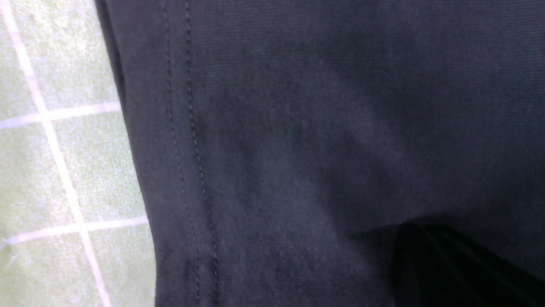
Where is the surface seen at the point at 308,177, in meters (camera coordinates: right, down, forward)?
(0.010, 0.006, 0.110)

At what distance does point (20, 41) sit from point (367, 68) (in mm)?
98

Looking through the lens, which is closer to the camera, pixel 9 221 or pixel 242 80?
pixel 242 80

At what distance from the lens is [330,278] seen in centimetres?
11.6

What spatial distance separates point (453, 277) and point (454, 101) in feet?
0.149

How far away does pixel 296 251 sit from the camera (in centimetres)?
11.6

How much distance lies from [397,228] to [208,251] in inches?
2.27

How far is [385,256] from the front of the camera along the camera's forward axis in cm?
11.6

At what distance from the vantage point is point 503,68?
100 millimetres

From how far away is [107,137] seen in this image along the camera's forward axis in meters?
0.120

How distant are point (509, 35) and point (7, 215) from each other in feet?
0.518

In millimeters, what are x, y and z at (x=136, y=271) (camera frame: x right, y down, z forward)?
(-48, 40, 136)

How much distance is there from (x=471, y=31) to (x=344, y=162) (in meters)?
0.047

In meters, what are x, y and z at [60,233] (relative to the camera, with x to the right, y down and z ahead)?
(-0.073, 0.026, 0.131)

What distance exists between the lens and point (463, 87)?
0.336ft

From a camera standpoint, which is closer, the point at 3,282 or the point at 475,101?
the point at 475,101

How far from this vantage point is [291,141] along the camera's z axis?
109 mm

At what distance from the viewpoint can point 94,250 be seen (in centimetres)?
13.3

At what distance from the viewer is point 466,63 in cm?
10.1

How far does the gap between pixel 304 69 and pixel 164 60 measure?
0.039 meters

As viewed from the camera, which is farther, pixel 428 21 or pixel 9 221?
pixel 9 221
